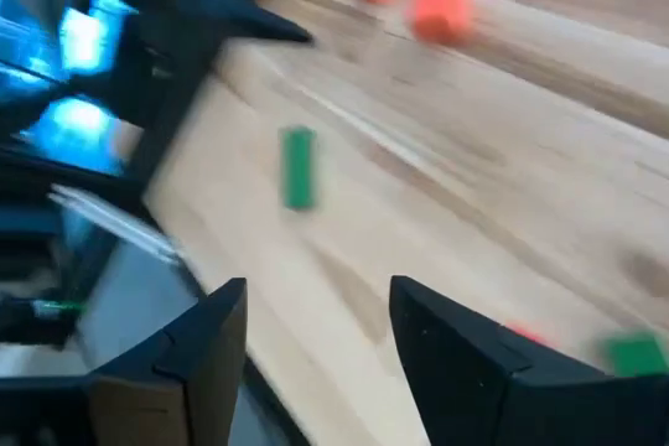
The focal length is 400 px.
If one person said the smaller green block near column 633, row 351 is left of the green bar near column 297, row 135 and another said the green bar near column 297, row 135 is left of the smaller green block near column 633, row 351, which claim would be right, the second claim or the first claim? the second claim
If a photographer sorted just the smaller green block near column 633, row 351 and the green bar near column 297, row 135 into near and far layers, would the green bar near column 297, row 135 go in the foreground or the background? the background
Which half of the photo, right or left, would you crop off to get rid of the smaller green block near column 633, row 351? right
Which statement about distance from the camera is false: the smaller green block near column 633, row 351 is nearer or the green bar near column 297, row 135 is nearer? the green bar is nearer
